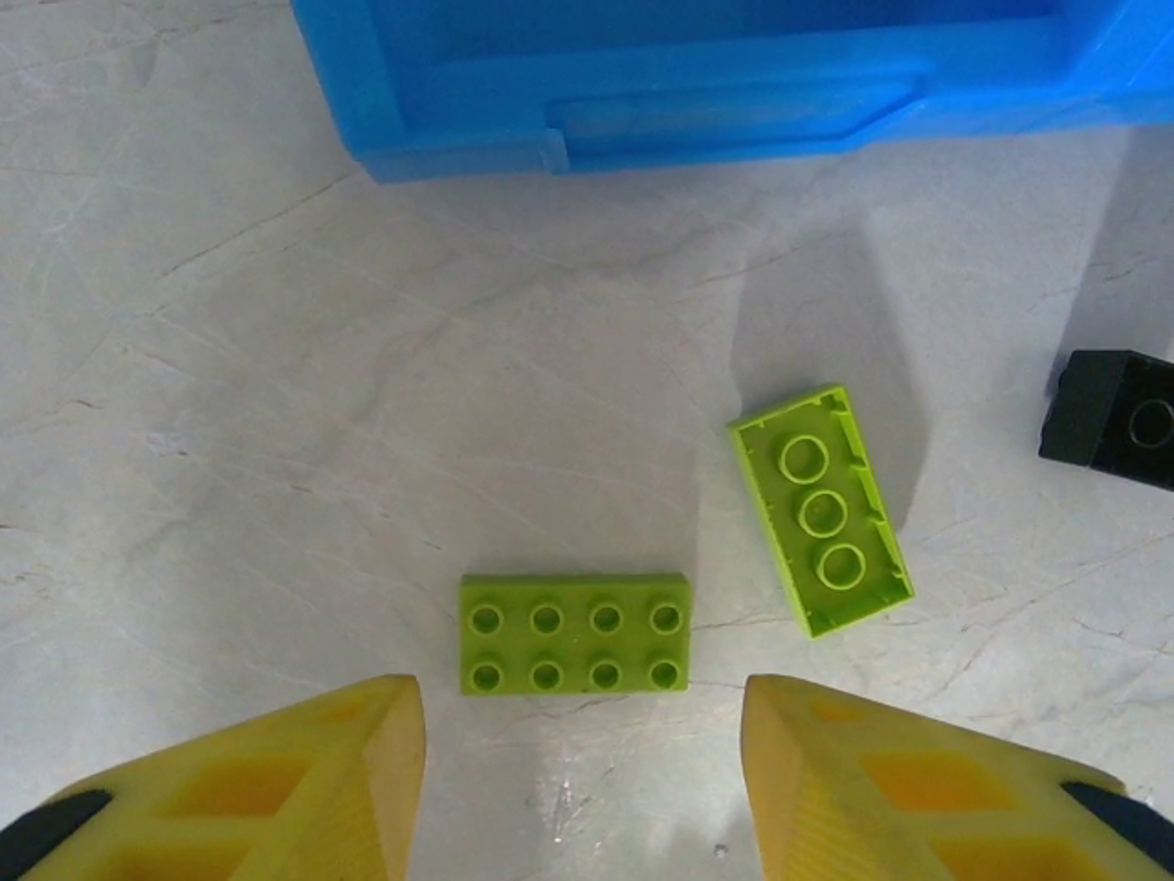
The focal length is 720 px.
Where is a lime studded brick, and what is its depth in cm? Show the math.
Location: (575, 634)
Edge pixels: (461, 635), (688, 633)
Size in the image = sqrt((688 - 461)^2 + (635 - 633)^2) = 227 px
Real size ≈ 6.2 cm
Depth = focal length * real size / size in the image = 720 * 6.2 / 227 = 19.7 cm
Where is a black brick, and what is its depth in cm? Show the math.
Location: (1114, 417)
Edge pixels: (1104, 470), (1134, 351)
Size in the image = sqrt((1134 - 1104)^2 + (470 - 351)^2) = 123 px
Real size ≈ 3.1 cm
Depth = focal length * real size / size in the image = 720 * 3.1 / 123 = 18.1 cm
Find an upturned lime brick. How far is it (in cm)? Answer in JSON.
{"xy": [822, 511], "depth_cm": 19.5}
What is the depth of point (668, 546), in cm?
20.5
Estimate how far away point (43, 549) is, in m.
0.193
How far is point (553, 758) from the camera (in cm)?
21.1
